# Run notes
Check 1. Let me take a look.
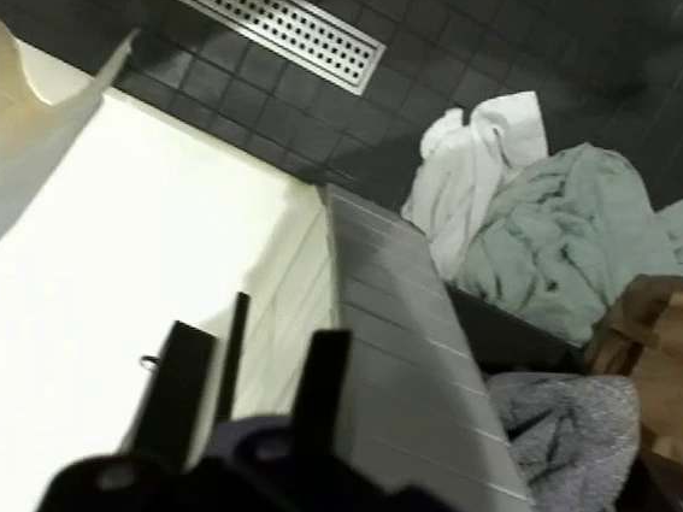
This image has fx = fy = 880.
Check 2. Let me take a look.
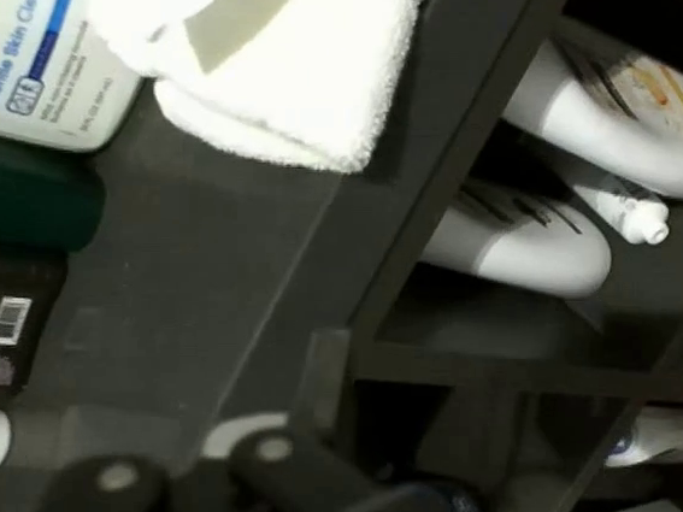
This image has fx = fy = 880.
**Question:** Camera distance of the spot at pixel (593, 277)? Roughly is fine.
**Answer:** 21 inches, roughly.

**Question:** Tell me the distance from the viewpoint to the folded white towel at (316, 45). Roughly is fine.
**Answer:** About 11 inches.

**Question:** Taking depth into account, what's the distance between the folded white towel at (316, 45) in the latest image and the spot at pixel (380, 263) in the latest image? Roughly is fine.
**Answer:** Roughly 3 inches.

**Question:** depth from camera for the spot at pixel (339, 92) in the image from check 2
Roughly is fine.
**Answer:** Maybe 11 inches.

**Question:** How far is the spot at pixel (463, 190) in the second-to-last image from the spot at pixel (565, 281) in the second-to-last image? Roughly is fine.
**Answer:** approx 7 inches

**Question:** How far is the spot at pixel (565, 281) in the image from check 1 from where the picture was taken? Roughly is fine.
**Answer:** Somewhere near 44 inches.

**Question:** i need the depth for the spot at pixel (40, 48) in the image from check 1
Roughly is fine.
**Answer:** Looks like 45 inches.

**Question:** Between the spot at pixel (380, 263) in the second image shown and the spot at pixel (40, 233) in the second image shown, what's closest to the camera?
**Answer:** The nearer one is the spot at pixel (380, 263) in the second image shown.

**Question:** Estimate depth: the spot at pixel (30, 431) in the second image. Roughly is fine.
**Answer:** About 17 inches.

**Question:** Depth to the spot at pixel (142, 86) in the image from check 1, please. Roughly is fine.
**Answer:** About 45 inches from the camera.

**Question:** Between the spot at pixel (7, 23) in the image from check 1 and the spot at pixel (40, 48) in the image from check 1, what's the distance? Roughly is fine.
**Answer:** It comes to 2 inches.

